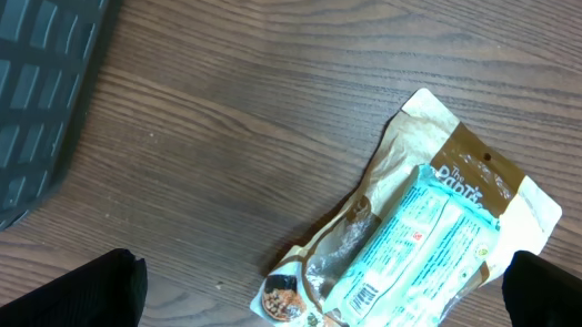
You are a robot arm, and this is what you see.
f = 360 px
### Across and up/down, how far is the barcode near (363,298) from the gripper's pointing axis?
Right 3.7 centimeters, down 13.9 centimeters

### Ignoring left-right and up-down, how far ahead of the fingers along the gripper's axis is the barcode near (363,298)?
11.0 centimeters

